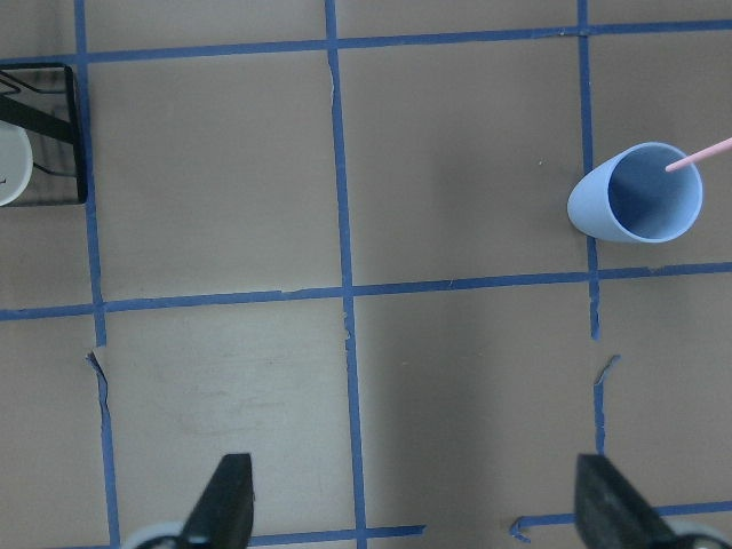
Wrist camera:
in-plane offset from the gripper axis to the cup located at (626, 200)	Right 231 mm, up 90 mm.
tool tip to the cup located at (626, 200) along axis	361 mm.
